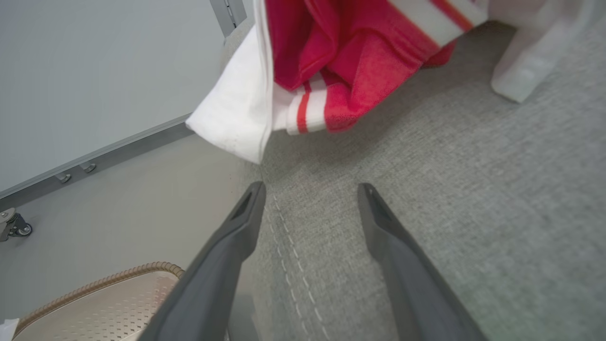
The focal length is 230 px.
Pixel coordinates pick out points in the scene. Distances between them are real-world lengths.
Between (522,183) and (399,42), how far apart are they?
0.061 m

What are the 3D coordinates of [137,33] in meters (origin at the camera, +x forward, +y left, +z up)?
(0.529, 0.391, 0.326)

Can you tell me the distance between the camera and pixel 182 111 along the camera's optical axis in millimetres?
695

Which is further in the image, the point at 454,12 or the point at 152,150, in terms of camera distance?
the point at 152,150

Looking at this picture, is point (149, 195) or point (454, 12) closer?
point (454, 12)

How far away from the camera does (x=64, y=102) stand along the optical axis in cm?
56.1

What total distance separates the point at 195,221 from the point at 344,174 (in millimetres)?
516

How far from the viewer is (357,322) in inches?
3.01

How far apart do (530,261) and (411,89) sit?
3.01 inches

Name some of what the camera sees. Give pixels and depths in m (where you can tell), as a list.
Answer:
- seat [473,189]: 0.076 m
- caster [14,227]

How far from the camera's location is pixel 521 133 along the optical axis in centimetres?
7.9

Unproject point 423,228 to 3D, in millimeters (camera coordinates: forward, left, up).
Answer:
(77, -40, -19)

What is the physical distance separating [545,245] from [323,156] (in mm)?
80

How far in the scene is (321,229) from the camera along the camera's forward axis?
0.313ft

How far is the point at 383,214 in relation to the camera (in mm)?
79

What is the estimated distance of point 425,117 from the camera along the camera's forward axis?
0.095 m

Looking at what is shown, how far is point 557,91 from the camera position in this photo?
0.271ft

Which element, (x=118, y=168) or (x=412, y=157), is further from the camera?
(x=118, y=168)
